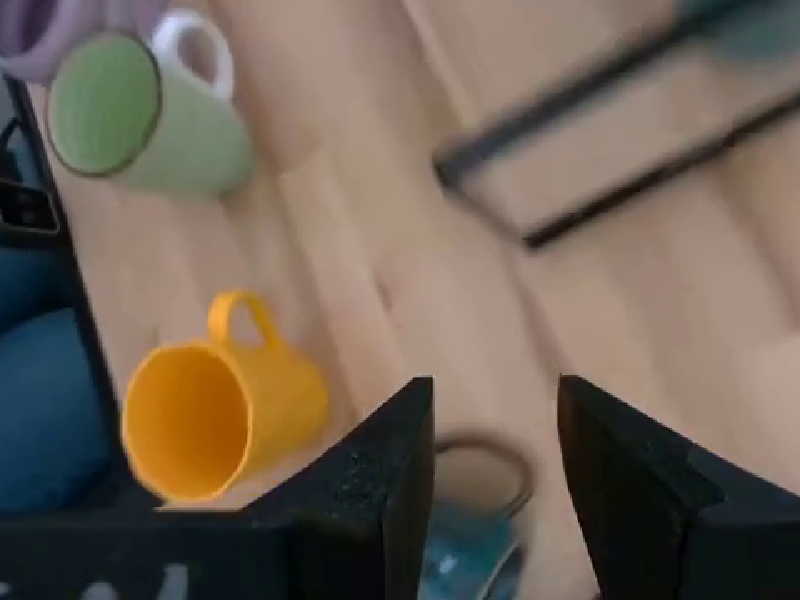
the dark mug near <465, 560> camera distance:
26.6 cm.
end effector centering move for the dark mug near <465, 560>:
Left: 0.2 cm, down: 15.7 cm.
